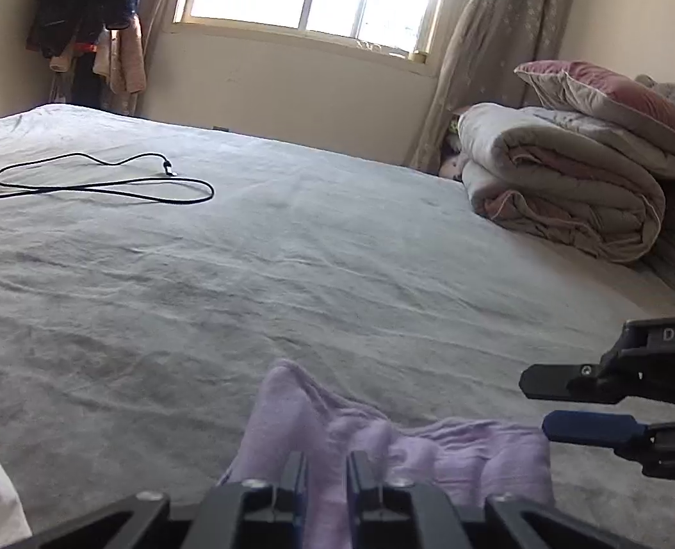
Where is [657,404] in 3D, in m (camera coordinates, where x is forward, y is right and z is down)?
(0.421, 0.348, 0.125)

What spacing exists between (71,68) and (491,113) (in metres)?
2.070

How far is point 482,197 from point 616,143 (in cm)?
37.8

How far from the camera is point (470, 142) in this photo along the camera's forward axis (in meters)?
1.288

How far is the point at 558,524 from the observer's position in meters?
0.079

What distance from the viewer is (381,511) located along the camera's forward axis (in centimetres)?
9.4

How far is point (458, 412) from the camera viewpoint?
13.12 inches

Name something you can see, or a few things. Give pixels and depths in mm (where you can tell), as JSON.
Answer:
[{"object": "grey bed", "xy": [269, 282], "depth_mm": 469}, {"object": "black cable", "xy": [103, 186]}, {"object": "small purple garment", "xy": [398, 442]}, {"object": "folded duvet", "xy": [558, 186], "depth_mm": 1040}]

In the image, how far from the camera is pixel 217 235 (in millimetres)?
567

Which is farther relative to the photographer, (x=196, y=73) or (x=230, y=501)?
(x=196, y=73)

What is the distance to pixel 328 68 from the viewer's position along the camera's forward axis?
2.401 m

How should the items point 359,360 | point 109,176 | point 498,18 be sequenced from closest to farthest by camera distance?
point 359,360
point 109,176
point 498,18

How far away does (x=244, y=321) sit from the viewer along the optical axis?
1.256 ft

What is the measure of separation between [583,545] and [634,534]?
246 mm

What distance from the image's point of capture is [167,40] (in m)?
2.300

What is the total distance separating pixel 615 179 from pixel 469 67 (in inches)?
57.66

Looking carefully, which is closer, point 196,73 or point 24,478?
point 24,478

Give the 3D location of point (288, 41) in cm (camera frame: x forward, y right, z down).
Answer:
(234.7, -24.9, -125.8)
